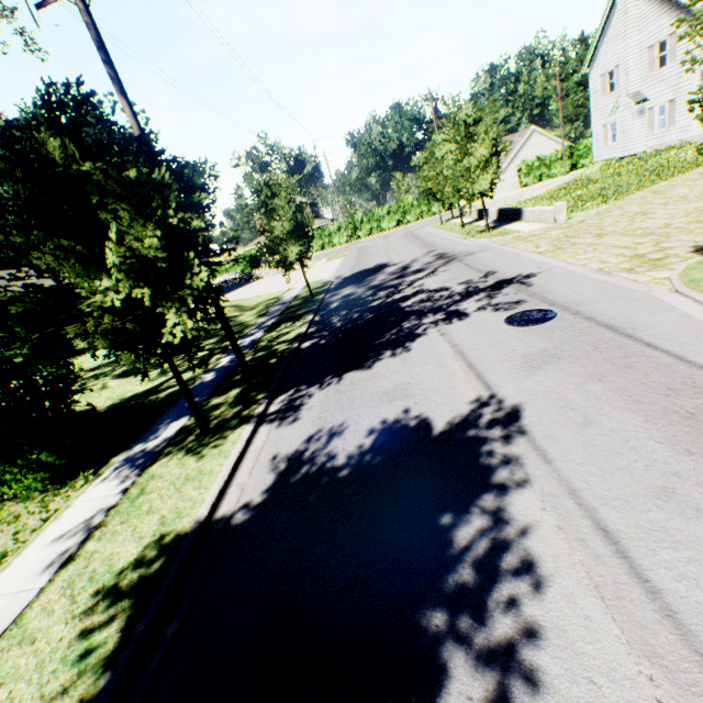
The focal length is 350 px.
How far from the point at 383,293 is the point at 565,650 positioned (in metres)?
13.4

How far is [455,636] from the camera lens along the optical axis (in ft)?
9.55

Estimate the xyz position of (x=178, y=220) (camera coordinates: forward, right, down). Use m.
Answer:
(5.73, -2.82, -2.14)

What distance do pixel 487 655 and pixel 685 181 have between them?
2084 cm

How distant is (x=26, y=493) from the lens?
7.63m

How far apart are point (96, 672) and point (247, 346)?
35.0 ft

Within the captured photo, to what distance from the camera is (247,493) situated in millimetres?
5469

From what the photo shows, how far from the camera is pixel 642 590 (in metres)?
2.82

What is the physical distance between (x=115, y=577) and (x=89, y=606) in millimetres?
365

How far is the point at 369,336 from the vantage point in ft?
34.6

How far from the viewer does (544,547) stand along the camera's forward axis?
3.36m

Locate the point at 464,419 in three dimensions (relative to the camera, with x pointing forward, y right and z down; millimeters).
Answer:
(5535, 1773, 1064)

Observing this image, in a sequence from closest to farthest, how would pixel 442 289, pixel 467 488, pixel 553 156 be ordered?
pixel 467 488 < pixel 442 289 < pixel 553 156

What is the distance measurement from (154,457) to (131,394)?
5980 mm

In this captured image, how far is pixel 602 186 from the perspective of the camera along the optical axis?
76.9ft

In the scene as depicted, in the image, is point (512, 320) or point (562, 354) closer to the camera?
point (562, 354)

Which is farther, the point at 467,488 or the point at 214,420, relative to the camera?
the point at 214,420

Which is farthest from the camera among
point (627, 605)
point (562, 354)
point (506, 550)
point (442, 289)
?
point (442, 289)

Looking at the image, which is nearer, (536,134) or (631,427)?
(631,427)

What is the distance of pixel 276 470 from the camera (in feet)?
19.0

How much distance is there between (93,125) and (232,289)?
186 feet

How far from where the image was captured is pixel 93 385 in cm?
1332

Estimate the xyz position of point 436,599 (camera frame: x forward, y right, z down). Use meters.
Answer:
(3.22, 0.78, 2.27)
